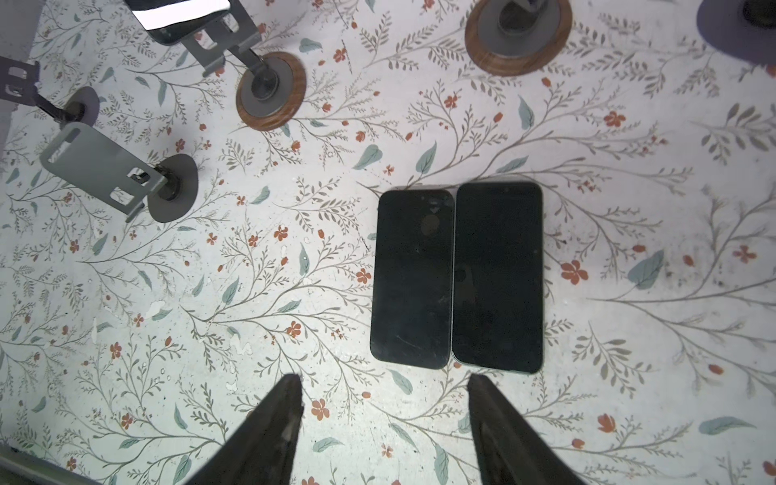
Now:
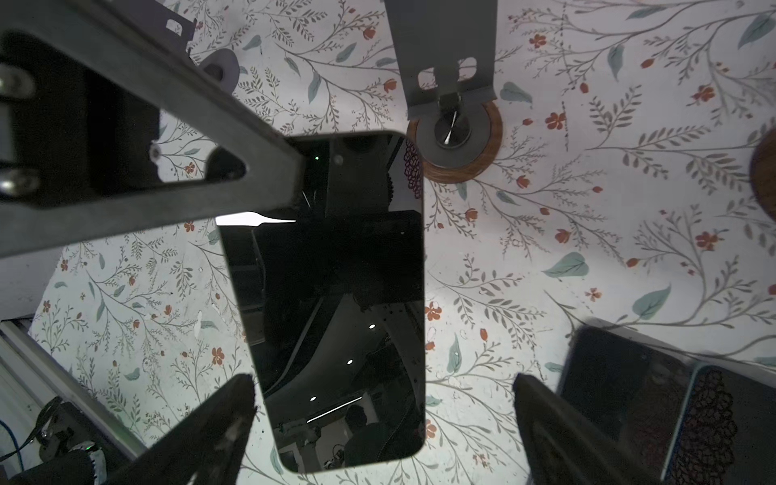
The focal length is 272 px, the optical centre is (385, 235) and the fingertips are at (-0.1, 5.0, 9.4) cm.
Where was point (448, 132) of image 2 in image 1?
[261, 86]
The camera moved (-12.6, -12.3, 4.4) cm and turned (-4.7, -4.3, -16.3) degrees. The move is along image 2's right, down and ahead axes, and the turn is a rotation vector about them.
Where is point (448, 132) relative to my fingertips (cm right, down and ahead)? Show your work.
In image 1: (261, 86)
Lens distortion: small
Corrected for the turn = (261, 86) rotated by (4.7, 4.3, 16.3) degrees = (329, 33)
Disparity in x = 329 − 448 = -119 px
Pixels from centre = 329 − 385 = -56 px
Depth = (focal length × move right − pixels from centre × move ahead) / disparity = (272 × (-12.6) − (-56) × 4.4) / (-119) = (-3427.2 − (-246.4)) / (-119) = -3180.8 / (-119) = 26.7 cm
Right of the camera ≈ 6.2 cm
Down from the camera ≈ -9.4 cm
From the fingertips = (right, down, depth) − fingertips = (6.2, -9.4, 26.7) − (-0.1, 5.0, 9.4) = (6.3, -14.4, 17.3) cm
Between the fingers? no
